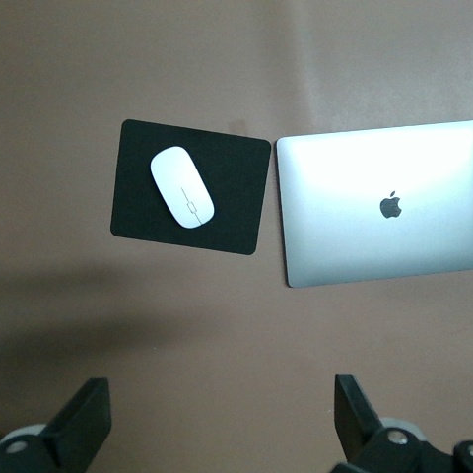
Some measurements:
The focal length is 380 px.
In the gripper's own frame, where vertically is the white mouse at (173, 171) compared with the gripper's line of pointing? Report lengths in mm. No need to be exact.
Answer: Jog 123 millimeters up.
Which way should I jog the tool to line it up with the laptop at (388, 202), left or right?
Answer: Right, judging by the image.
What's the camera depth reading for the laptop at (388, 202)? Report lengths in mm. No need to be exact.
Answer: I'd say 534 millimeters.
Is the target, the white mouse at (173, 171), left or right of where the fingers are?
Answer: Going by the photo, left.
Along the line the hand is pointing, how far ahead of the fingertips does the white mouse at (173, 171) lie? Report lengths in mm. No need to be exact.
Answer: Still 353 millimeters.
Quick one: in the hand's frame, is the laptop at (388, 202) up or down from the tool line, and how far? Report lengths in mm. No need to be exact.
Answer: Moving 83 millimeters up aligns it.
